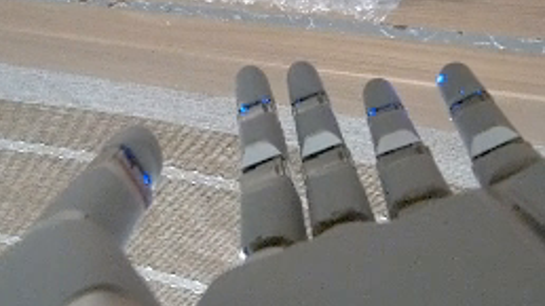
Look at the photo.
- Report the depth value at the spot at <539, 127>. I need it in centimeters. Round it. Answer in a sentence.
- From where the picture was taken, the spot at <539, 127> is about 41 centimeters away.
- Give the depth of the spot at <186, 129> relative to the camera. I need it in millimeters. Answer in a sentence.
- The spot at <186, 129> is at a depth of 550 millimeters.
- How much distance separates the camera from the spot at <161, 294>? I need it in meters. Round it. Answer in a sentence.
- The range from the camera to the spot at <161, 294> is 0.53 meters.
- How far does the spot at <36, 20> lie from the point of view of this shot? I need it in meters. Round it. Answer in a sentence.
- The camera sees the spot at <36, 20> at a depth of 0.36 meters.
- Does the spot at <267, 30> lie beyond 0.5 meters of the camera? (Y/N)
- N
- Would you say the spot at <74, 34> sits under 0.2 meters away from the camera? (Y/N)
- N
